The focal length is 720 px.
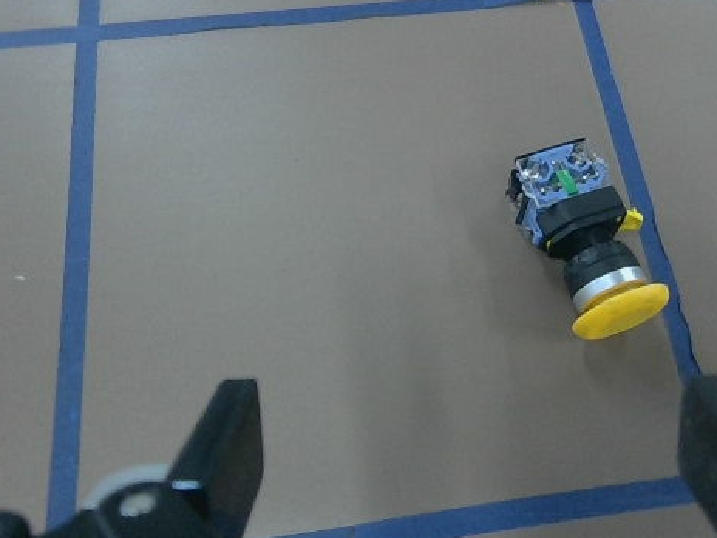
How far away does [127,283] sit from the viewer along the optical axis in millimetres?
301

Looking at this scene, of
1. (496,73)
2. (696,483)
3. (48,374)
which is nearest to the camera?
(696,483)

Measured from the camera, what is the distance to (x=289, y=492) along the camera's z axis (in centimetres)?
26.9

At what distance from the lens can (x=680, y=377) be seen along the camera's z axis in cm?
28.0

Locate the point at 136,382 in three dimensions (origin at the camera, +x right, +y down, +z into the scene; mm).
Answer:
(-84, 43, 286)

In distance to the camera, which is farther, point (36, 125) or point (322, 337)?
point (36, 125)

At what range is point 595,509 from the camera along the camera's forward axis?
26.3 centimetres

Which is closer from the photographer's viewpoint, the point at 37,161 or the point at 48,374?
the point at 48,374

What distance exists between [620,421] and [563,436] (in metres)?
0.023

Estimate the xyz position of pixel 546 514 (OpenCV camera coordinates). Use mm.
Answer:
(68, 89, 263)

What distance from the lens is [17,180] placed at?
32.0cm

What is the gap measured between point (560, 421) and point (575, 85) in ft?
0.519

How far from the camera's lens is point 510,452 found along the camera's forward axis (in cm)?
27.2

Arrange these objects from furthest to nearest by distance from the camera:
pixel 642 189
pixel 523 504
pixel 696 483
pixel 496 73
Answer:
pixel 496 73
pixel 642 189
pixel 523 504
pixel 696 483

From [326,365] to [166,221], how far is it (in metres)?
0.093

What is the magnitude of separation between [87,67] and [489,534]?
0.267 meters

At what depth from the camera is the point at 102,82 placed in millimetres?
338

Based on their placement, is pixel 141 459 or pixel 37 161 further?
pixel 37 161

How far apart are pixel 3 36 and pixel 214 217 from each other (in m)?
0.142

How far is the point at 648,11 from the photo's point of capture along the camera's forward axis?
0.348 meters

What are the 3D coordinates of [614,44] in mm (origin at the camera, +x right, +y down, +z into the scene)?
(125, -110, 341)

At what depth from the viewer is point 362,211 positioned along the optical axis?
1.019 feet

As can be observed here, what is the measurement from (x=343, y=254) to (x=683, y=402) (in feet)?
0.587
